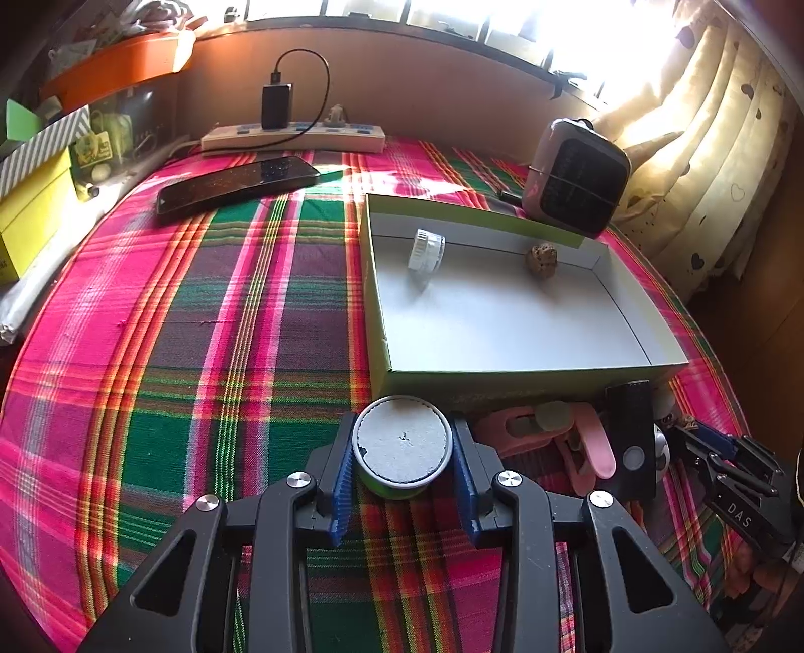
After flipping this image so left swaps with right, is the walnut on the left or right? left
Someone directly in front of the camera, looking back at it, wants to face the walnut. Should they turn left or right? left
